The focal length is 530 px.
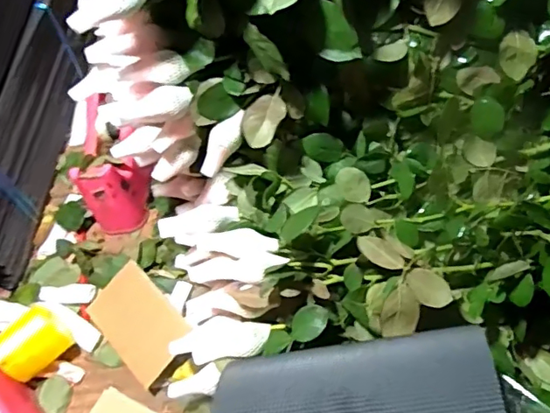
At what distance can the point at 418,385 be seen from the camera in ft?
1.237

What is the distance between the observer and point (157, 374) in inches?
24.58

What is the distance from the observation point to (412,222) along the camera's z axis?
0.536m

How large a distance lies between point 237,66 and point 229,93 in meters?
0.028

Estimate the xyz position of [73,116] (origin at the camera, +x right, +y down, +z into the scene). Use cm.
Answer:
(-29.4, -13.9, 87.6)

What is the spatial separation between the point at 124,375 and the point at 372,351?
336mm

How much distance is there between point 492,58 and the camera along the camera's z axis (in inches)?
21.37

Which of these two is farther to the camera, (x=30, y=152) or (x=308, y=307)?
(x=30, y=152)

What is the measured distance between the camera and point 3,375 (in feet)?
2.096

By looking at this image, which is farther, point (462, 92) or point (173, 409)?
point (173, 409)

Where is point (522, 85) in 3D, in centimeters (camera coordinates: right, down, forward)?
(26.1, -12.8, 51.5)

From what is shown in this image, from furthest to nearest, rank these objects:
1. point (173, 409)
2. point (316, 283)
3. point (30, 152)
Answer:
point (30, 152), point (173, 409), point (316, 283)

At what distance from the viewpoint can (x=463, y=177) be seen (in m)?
0.543

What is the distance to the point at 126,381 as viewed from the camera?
25.13 inches

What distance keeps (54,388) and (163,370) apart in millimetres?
129

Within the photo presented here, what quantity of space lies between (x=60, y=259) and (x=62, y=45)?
33.3cm

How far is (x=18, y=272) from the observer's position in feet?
2.411

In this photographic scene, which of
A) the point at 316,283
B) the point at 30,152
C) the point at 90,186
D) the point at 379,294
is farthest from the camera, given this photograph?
the point at 30,152

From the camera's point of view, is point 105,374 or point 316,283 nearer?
point 316,283

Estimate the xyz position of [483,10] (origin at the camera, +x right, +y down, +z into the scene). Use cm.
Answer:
(21.4, -20.0, 50.5)

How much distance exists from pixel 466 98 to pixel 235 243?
0.298 m

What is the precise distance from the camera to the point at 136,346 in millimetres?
651

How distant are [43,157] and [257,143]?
1.285ft
